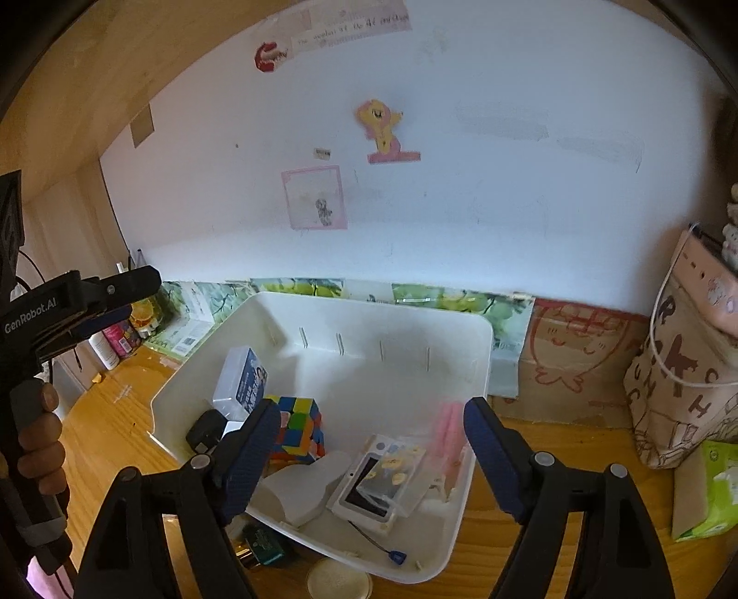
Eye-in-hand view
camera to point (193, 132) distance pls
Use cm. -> 25.5
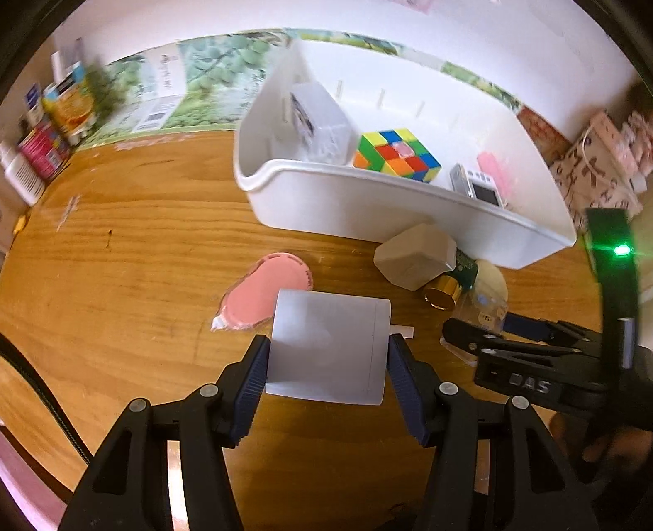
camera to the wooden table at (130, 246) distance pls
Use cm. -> 18.6
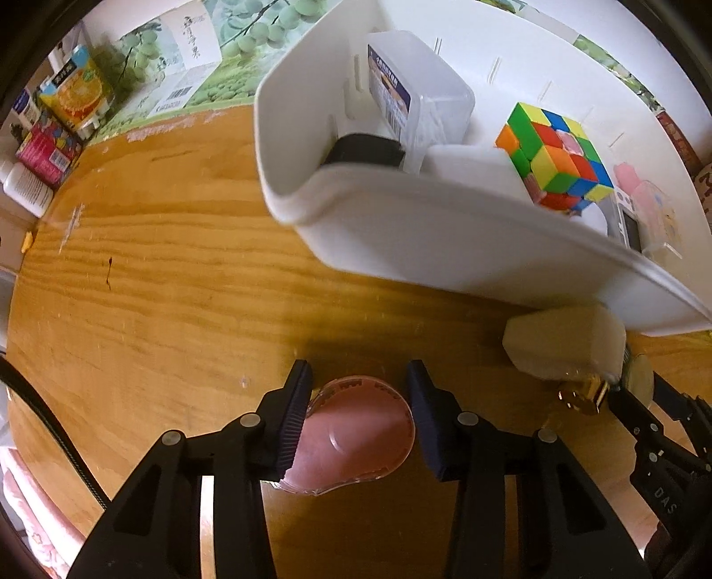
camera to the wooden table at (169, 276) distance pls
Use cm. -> 13.7
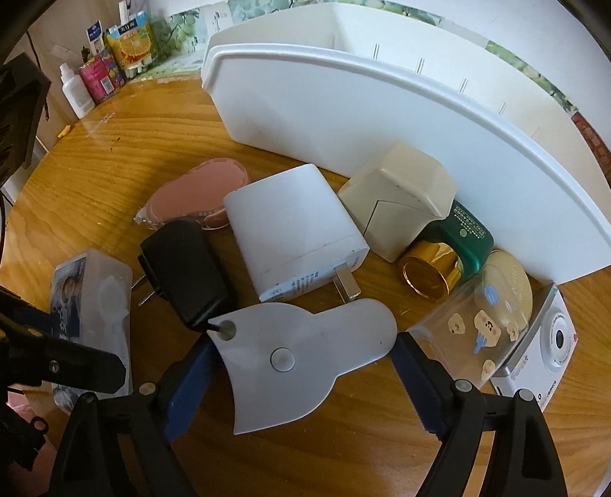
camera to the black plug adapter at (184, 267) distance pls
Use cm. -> 10.4
